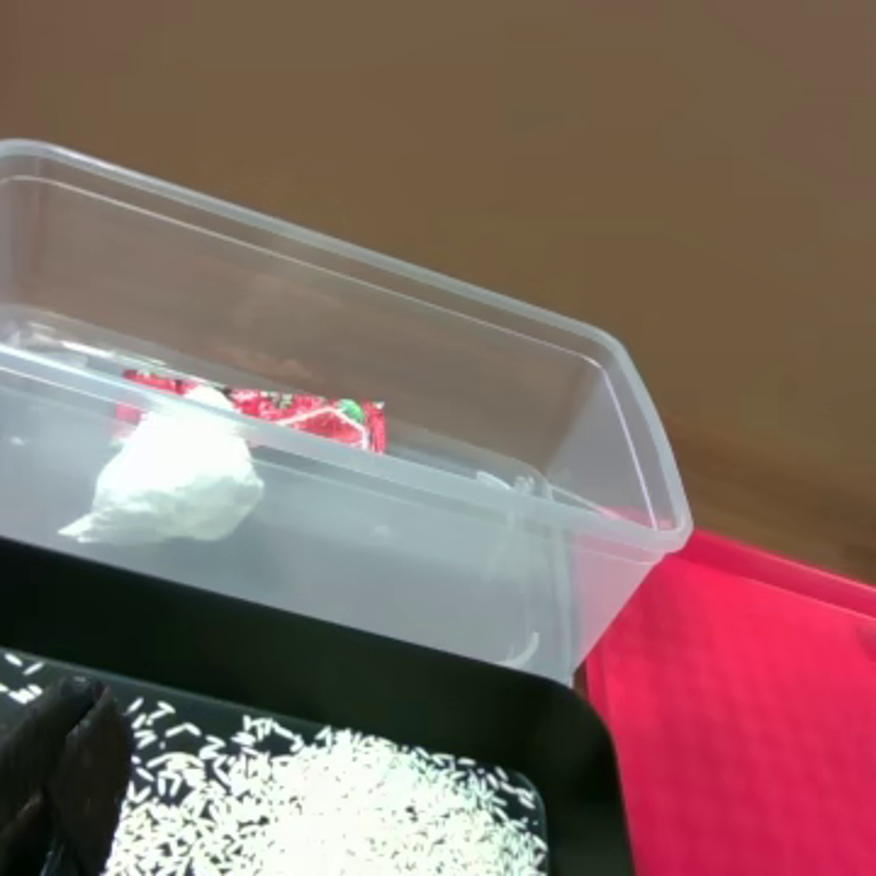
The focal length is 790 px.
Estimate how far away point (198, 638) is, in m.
0.26
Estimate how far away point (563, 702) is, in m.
0.28
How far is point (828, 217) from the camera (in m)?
0.58
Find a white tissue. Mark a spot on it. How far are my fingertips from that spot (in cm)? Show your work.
Where the fingertips would meet: at (500, 720), depth ~ 9.5 cm
White tissue: at (178, 485), depth ~ 25.6 cm
Forward = object depth - fingertip depth = 25.6 - 9.5 = 16.1 cm
Right of the fingertips ~ -10.6 cm
Down from the fingertips ~ -1.9 cm
Total distance = sqrt(forward**2 + right**2 + down**2) = sqrt(16.1**2 + (-10.6)**2 + (-1.9)**2) = 19.4 cm
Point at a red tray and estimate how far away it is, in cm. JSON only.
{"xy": [740, 677], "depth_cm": 38.9}
